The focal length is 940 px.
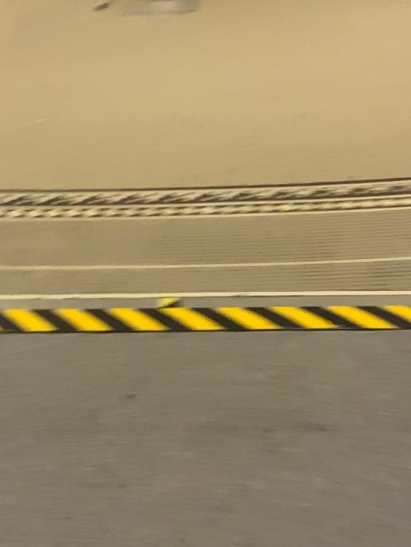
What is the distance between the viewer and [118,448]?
6.61 ft

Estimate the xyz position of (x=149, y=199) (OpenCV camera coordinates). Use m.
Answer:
(-0.18, -0.24, 3.03)

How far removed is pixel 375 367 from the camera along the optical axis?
2.22 m

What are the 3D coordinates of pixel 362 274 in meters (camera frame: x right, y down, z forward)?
(0.42, 0.00, 2.58)

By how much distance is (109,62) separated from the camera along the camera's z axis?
4287 mm

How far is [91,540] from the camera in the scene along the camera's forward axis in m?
1.79

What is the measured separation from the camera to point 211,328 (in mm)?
2384

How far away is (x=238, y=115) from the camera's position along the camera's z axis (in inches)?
143

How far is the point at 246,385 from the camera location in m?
2.18

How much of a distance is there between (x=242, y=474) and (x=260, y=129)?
6.02ft

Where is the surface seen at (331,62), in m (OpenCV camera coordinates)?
(0.57, -0.95, 4.17)

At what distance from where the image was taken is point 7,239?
9.28 feet

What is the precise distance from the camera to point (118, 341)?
7.72ft
